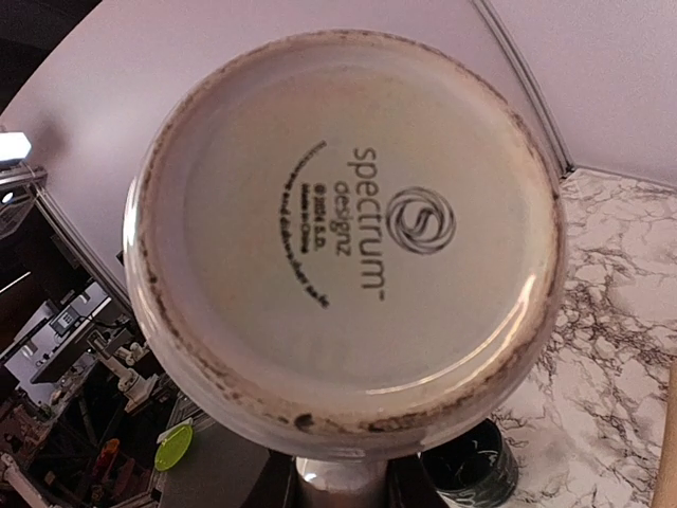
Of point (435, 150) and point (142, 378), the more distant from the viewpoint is point (142, 378).
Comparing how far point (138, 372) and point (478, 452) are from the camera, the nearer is point (478, 452).
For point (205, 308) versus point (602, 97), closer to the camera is point (205, 308).
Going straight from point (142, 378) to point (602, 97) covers 166 centimeters.
